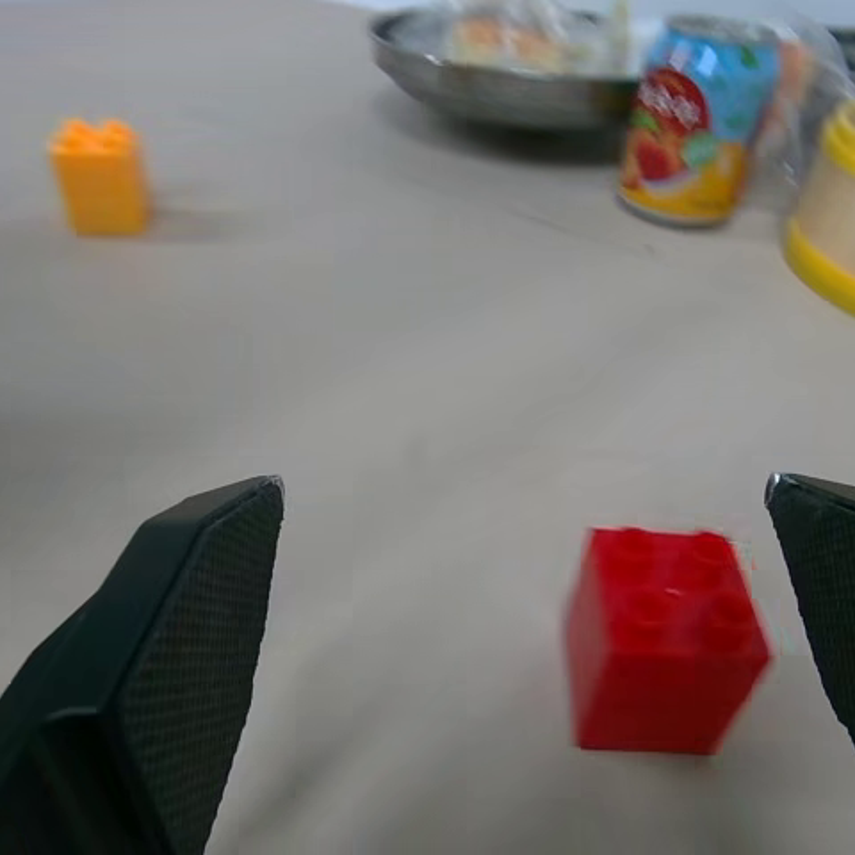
1. To stack the red cube at 667,645 on top of the yellow-orange cube at 97,161, which way across the picture must the red cube at 667,645 be moved, left or right?
left
2. Suppose we store range-from-camera for the red cube at 667,645 and the yellow-orange cube at 97,161. Which gets the maximum of the two ranges, the red cube at 667,645 or the yellow-orange cube at 97,161?
the yellow-orange cube
3. Dragging the mouse pointer from the red cube at 667,645 to the yellow-orange cube at 97,161 in this image, which way would it move, right or left?
left
4. Viewing this photo on a small screen that starts at the top and scrolls down, which of the yellow-orange cube at 97,161 or the red cube at 667,645 comes into view last?
the red cube
